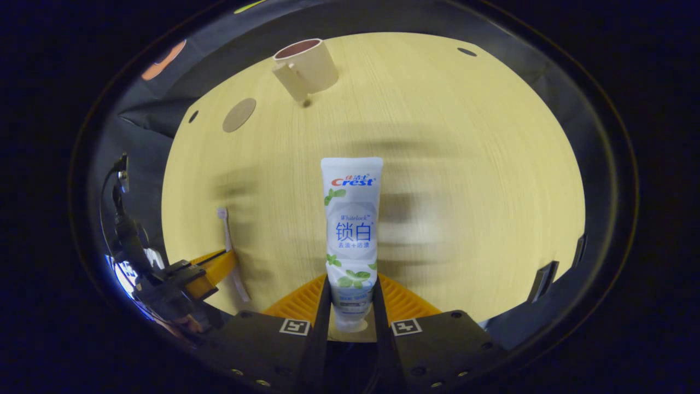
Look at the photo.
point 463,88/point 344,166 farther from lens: Point 463,88
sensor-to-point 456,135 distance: 0.190 meters
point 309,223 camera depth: 0.213 meters
